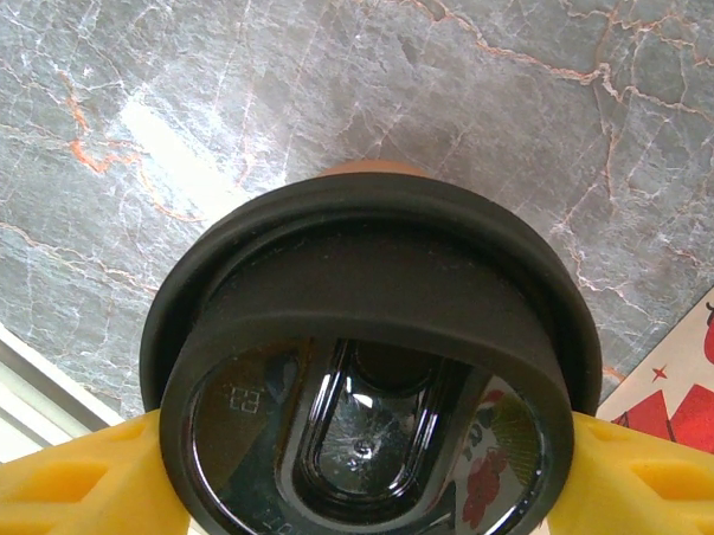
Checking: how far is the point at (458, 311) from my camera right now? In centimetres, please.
roughly 6.7 cm
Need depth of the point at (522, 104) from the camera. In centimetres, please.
roughly 15.1 cm
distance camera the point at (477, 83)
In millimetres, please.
roughly 149 mm
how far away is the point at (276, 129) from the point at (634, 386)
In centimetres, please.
roughly 17.4 cm
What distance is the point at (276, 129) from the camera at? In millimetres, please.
roughly 159 mm
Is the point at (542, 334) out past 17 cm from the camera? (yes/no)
no
